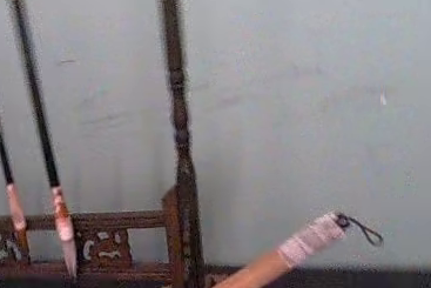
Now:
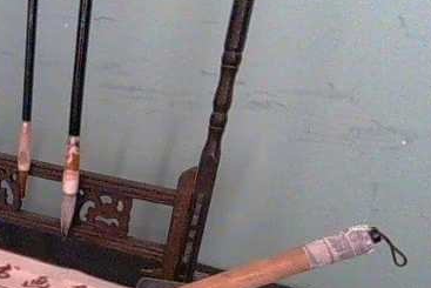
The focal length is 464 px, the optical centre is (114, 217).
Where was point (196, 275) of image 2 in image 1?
[216, 279]
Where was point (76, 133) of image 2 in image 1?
[57, 183]
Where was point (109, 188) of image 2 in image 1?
[102, 224]
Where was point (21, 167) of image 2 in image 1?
[18, 226]
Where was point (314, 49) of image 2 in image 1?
[266, 35]
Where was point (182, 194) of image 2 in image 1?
[169, 214]
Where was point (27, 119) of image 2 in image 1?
[10, 181]
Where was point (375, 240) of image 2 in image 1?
[343, 226]
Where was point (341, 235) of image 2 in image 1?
[309, 230]
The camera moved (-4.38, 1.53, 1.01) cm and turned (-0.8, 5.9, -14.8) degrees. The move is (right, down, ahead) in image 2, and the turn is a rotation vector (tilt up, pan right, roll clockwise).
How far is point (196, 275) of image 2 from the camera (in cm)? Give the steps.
Same point in image 1: (216, 279)
Lens distortion: small
Without the rotation = (216, 279) rotated by (0.8, -5.9, 14.8) degrees = (149, 289)
Parallax in x = 149 - 196 = -47 px
Pixels from centre = 149 - 114 = 35 px
Depth = (focal length · move right - pixels from centre · move ahead) / parallax = (464 · (-4.38) - 35 · 1.01) / (-47) = (-2032.32 - 35.35) / (-47) = -2067.67 / (-47) = 44.0 cm
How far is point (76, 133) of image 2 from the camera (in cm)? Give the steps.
Same point in image 1: (57, 183)
Lens distortion: small
Without the rotation = (57, 183) rotated by (0.8, -5.9, 14.8) degrees = (20, 156)
Parallax in x = 20 - 76 = -56 px
Pixels from centre = 20 - 114 = -94 px
Depth = (focal length · move right - pixels from centre · move ahead) / parallax = (464 · (-4.38) - (-94) · 1.01) / (-56) = (-2032.32 - (-94.94)) / (-56) = -1937.38 / (-56) = 34.6 cm
